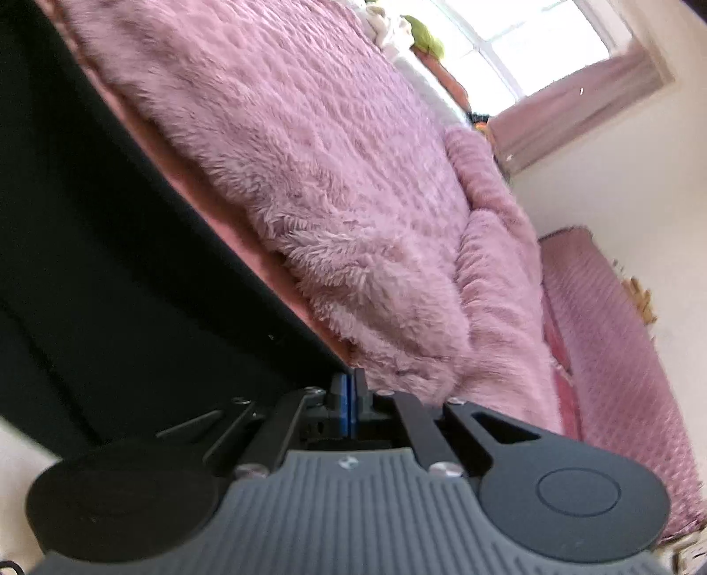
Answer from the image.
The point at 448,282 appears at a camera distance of 15.4 inches.
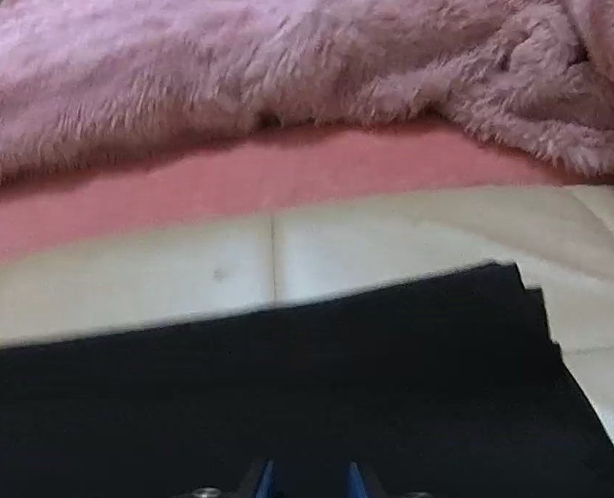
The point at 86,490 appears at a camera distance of 6.1 inches.
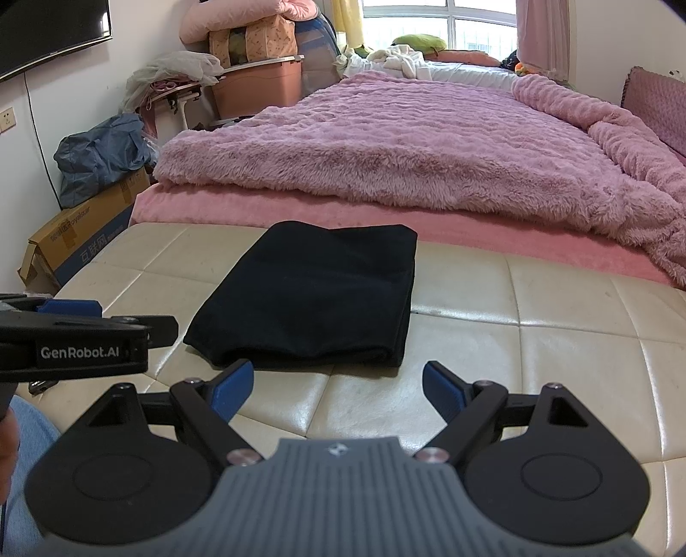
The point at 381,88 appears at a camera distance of 55.8 inches.
